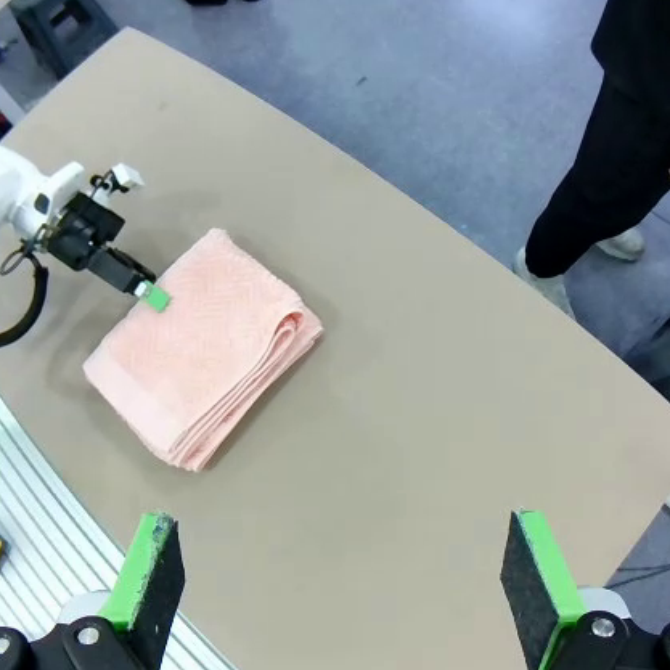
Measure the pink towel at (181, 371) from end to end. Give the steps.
True size ≈ 24.8 cm
Edges: (132, 427), (269, 273)
Size in pixels = √((269 - 132)² + (427 - 273)²) = 206 px
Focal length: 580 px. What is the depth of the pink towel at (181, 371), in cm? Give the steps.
Distance from the camera = focal length · true size / size in pixels = 580 · 24.8 / 206 = 69.8 cm
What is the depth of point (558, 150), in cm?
174.4
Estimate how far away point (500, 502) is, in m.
0.652
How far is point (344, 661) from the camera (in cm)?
62.9
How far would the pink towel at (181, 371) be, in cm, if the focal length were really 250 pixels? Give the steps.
Distance from the camera = focal length · true size / size in pixels = 250 · 24.8 / 206 = 30.1 cm
